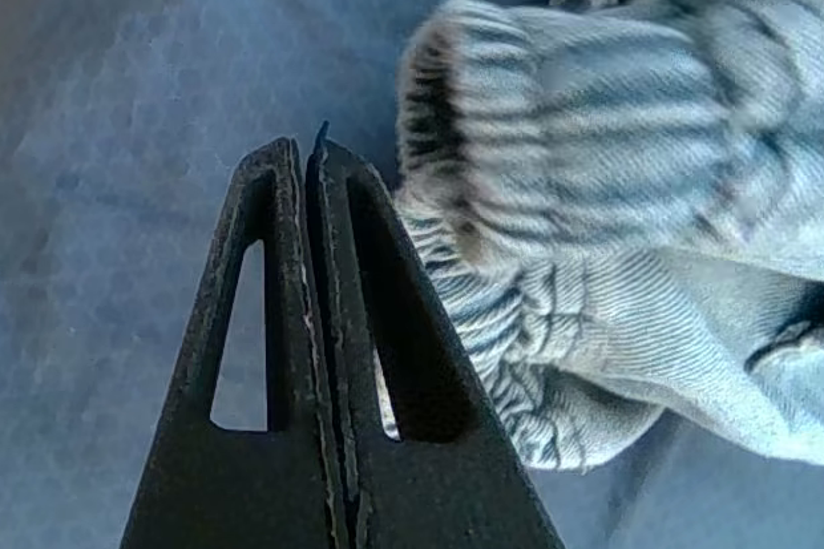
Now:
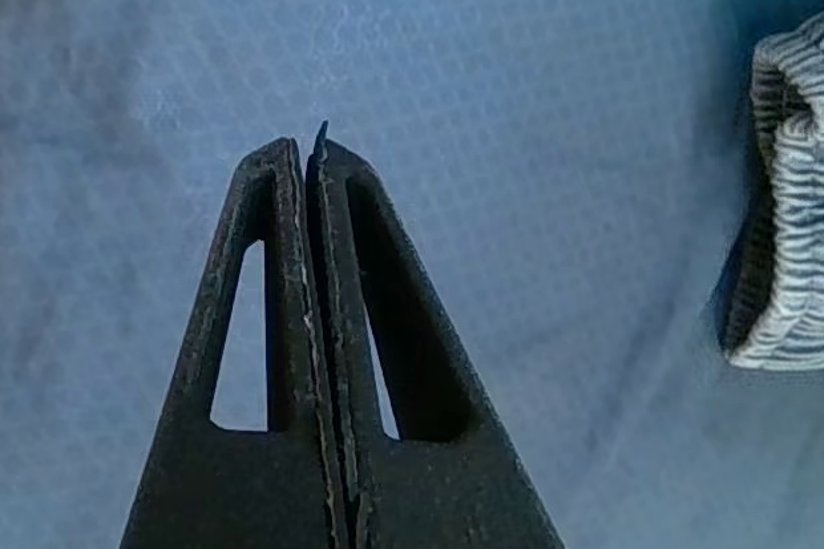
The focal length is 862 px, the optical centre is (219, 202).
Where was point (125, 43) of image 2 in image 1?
[185, 109]
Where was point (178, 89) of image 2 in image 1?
[234, 154]
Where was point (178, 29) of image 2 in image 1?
[236, 97]
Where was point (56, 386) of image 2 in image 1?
[106, 436]
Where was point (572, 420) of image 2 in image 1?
[602, 482]
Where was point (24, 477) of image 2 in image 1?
[71, 524]
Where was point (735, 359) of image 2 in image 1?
hidden
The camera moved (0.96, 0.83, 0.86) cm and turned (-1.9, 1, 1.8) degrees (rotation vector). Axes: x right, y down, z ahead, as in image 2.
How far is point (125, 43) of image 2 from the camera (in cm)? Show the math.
In image 1: (185, 109)
Lens distortion: small
With the camera's turn undone = (185, 109) rotated by (1.9, -1, -1.8) degrees = (166, 81)
Disparity in x = 166 - 125 = 41 px
Pixels from centre = 166 - 219 = -53 px
Depth = (focal length * move right - pixels from centre * move ahead) / disparity = (862 * 0.96 - (-53) * 0.86) / 41 = (827.52 - (-45.58)) / 41 = 873.1 / 41 = 21.3 cm
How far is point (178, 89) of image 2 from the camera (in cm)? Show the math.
In image 1: (234, 154)
Lens distortion: small
With the camera's turn undone = (234, 154) rotated by (1.9, -1, -1.8) degrees = (217, 125)
Disparity in x = 217 - 178 = 39 px
Pixels from centre = 217 - 219 = -2 px
Depth = (focal length * move right - pixels from centre * move ahead) / disparity = (862 * 0.96 - (-2) * 0.86) / 39 = (827.52 - (-1.72)) / 39 = 829.24 / 39 = 21.3 cm
